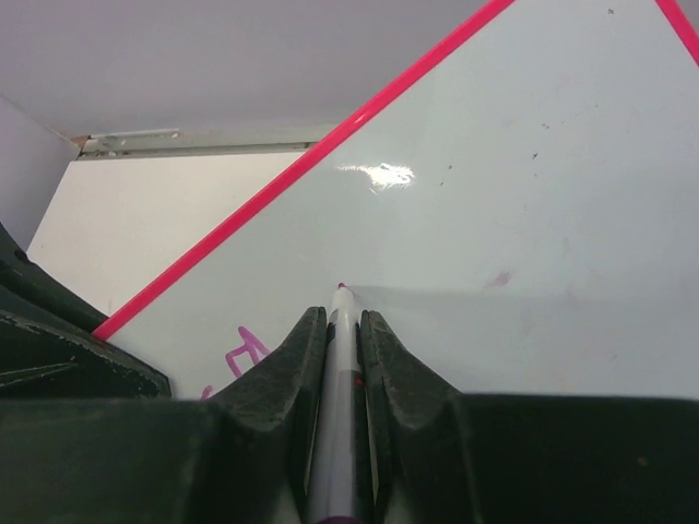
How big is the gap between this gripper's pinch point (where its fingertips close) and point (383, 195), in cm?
6.2

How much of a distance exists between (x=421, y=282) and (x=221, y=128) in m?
0.45

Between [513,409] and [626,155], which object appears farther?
[626,155]

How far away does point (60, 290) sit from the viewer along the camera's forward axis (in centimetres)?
19.8

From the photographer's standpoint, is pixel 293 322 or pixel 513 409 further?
pixel 293 322

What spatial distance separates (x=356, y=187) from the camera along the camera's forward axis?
0.19 m

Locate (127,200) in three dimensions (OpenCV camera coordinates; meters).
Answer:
(-0.269, -0.075, 0.574)

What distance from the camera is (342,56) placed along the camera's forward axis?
41.9 cm

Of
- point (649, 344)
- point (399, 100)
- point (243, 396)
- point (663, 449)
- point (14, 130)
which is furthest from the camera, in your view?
point (14, 130)

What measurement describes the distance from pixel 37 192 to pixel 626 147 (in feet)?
2.39

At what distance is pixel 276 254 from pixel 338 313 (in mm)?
44

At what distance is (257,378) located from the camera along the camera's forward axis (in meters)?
0.09

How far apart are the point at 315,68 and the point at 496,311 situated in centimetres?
32.8

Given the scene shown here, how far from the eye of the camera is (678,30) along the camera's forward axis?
0.580ft

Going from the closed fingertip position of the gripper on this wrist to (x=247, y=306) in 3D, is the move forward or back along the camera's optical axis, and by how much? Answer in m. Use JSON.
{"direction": "forward", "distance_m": 0.039}

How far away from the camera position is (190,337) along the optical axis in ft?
0.62

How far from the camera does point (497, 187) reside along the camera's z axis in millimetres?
192

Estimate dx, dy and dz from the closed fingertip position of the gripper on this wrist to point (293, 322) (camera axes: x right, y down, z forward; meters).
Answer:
(-0.020, 0.006, 0.041)

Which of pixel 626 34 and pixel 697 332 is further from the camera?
pixel 697 332

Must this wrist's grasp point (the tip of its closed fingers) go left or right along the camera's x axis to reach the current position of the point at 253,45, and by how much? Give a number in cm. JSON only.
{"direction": "left", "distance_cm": 8.5}

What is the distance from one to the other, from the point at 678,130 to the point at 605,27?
5.1 cm

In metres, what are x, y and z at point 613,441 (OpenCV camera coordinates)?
(0.018, 0.012, 0.031)

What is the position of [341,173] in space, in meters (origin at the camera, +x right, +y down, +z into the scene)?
(-0.003, -0.034, 0.183)

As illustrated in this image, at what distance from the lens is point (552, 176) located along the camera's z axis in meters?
0.19

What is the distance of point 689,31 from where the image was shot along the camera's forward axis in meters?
0.18

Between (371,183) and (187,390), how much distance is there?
0.11 m

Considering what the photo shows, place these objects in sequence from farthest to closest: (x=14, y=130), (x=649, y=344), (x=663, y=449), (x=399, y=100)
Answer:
(x=14, y=130) > (x=649, y=344) > (x=399, y=100) > (x=663, y=449)
